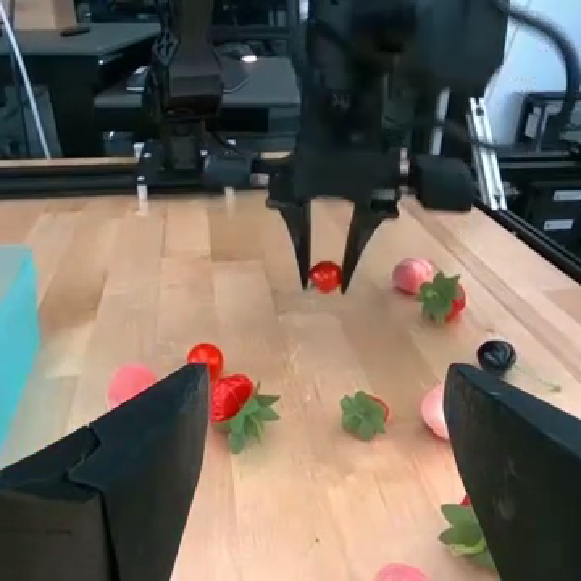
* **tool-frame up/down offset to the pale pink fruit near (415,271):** Down by 8 centimeters.
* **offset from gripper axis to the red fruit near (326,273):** Right by 2 centimeters, then down by 6 centimeters.
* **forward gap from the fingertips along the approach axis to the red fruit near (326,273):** 28 centimeters.
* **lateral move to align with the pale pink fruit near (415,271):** Right by 10 centimeters.
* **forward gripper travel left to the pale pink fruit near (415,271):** 32 centimeters.
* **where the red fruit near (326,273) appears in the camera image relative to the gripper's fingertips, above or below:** Above.
